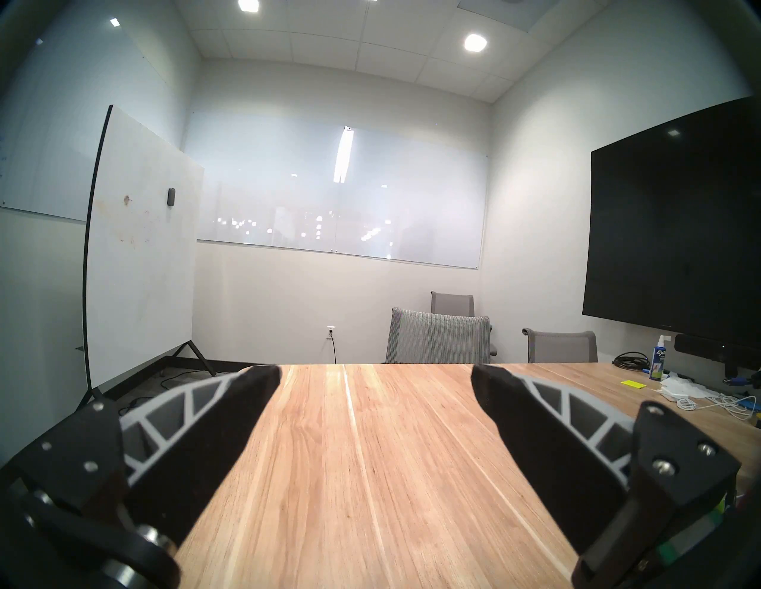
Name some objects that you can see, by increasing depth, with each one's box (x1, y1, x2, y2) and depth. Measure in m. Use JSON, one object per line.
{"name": "blue spray bottle", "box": [649, 335, 672, 381], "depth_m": 0.928}
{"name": "gray mesh chair", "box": [522, 328, 598, 363], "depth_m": 1.269}
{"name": "gray mesh chair", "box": [386, 307, 489, 364], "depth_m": 1.305}
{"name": "rolling whiteboard", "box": [83, 107, 204, 388], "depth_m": 1.604}
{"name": "rolling whiteboard", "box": [185, 111, 488, 268], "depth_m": 2.593}
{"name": "gray mesh chair", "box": [431, 291, 497, 356], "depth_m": 2.821}

